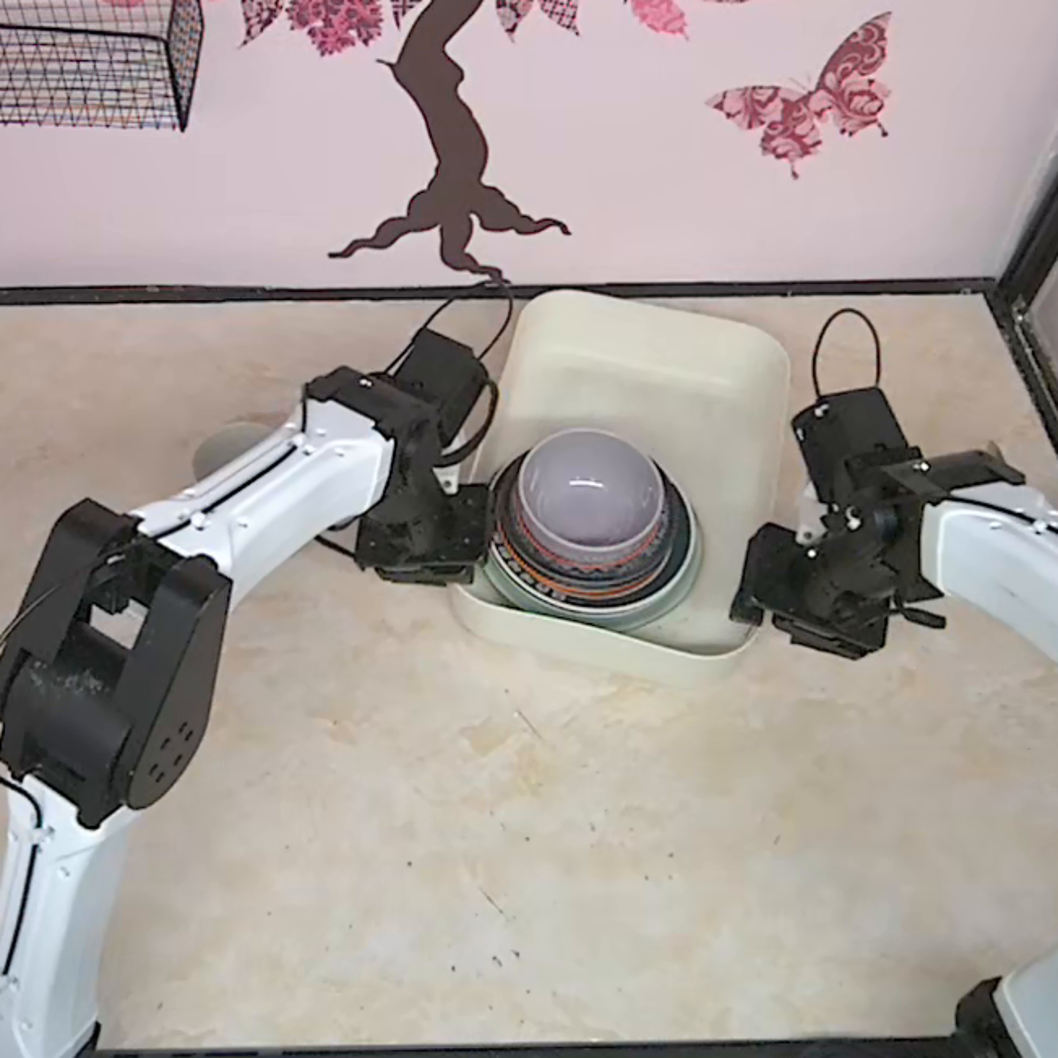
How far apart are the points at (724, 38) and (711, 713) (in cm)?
59.4
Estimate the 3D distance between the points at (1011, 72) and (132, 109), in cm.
81.8
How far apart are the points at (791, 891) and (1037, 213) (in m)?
0.74
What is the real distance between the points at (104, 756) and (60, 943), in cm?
13.3
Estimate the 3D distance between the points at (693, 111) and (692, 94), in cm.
2.0
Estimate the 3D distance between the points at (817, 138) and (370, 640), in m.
0.65
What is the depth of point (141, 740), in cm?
54.1
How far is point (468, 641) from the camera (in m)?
0.98
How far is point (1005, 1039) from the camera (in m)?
0.66
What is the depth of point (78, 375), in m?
1.16
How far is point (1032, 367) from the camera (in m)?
1.23
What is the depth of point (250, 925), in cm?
84.0
